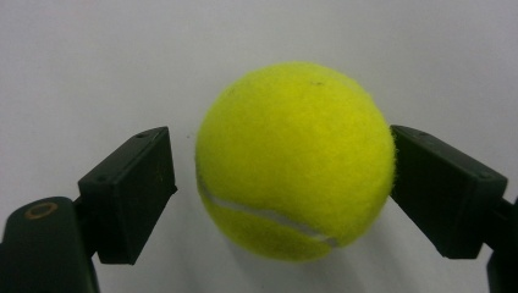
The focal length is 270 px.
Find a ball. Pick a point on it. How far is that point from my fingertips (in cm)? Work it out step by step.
Where the fingertips would meet: pixel (279, 161), depth ≈ 11.2 cm
Ball: pixel (296, 164), depth ≈ 6.5 cm
Ahead = object depth − fingertip depth = 6.5 − 11.2 = -4.7 cm
Right of the fingertips ≈ 0.0 cm
Down from the fingertips ≈ -0.2 cm
Total distance = √(ahead² + right² + down²) = √((-4.7)² + 0.0² + (-0.2)²) = 4.7 cm
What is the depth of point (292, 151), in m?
0.07
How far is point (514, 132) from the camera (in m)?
0.12
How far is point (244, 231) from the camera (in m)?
0.07
